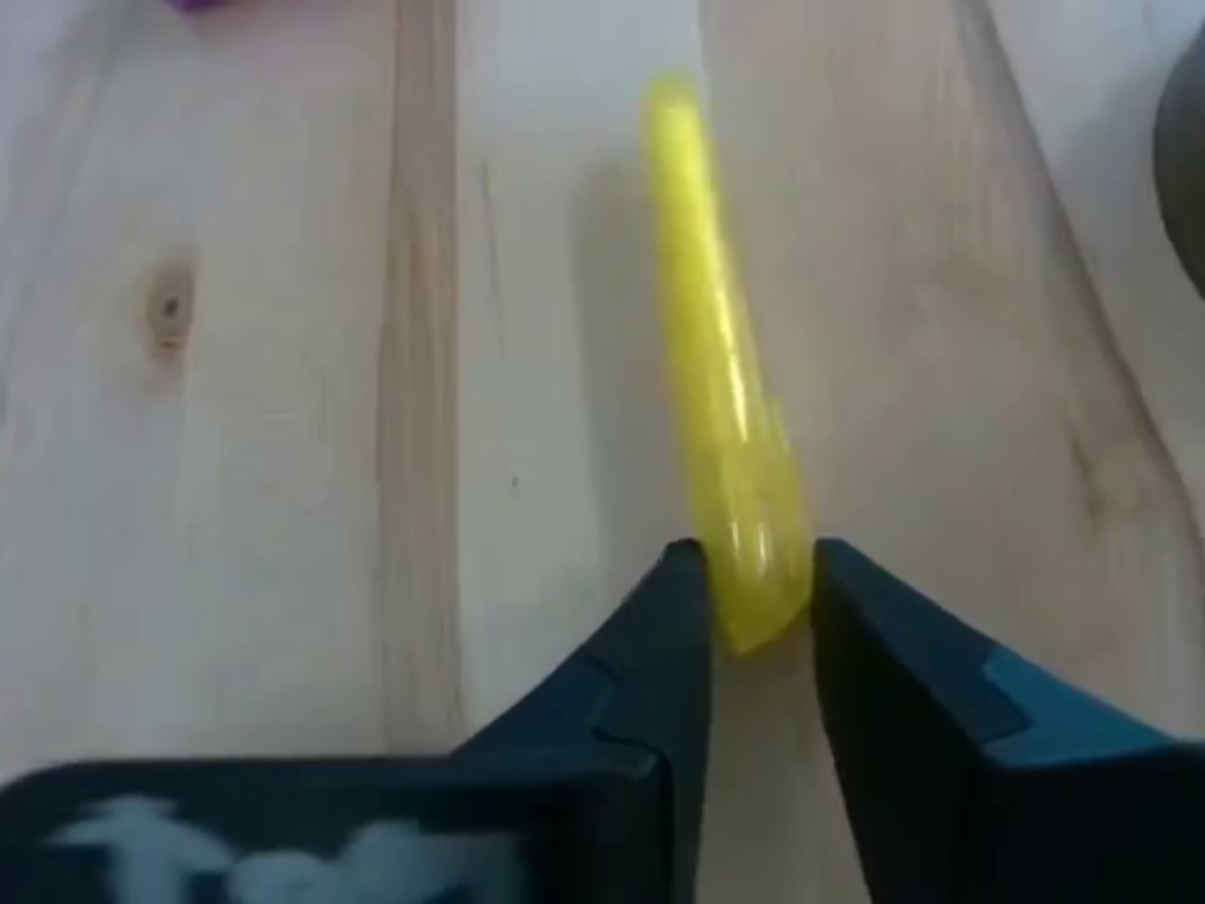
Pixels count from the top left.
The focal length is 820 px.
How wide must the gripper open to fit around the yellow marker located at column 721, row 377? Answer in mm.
My estimate is 11 mm.
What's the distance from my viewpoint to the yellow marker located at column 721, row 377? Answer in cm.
About 9.7 cm from the camera.
